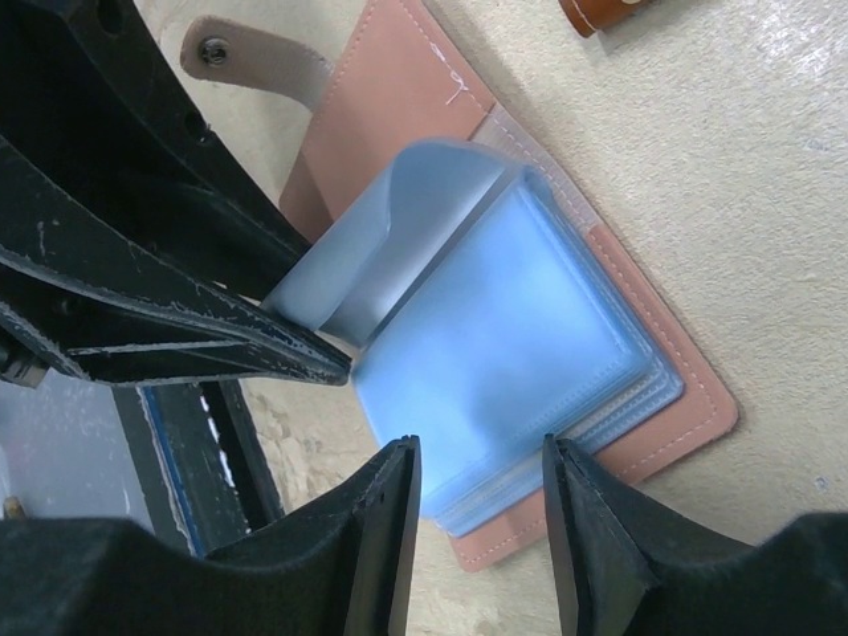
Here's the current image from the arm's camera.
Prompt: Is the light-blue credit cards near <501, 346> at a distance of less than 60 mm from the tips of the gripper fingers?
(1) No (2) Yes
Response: (2) Yes

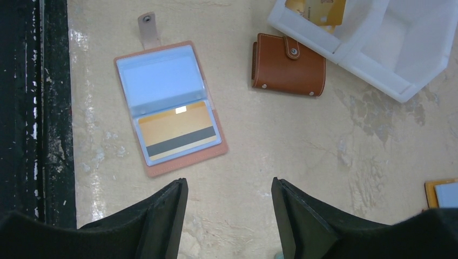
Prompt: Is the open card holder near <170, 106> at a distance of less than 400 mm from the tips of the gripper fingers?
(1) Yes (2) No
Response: (1) Yes

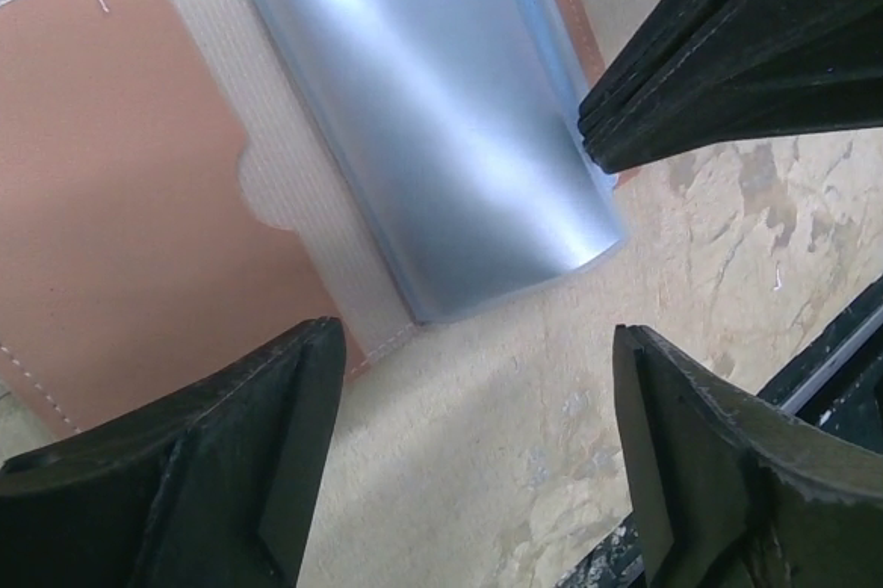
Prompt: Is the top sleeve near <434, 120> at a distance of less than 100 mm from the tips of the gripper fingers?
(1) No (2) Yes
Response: (2) Yes

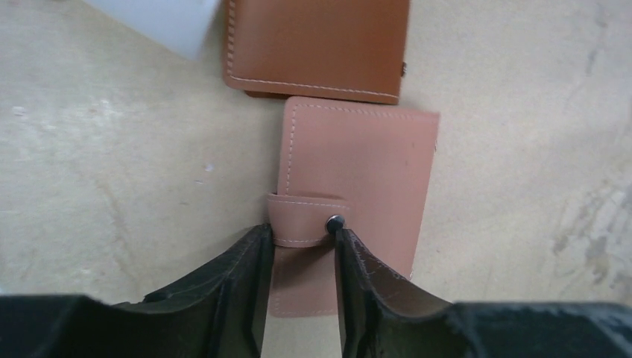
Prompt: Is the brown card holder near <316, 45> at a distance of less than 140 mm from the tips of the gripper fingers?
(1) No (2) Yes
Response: (2) Yes

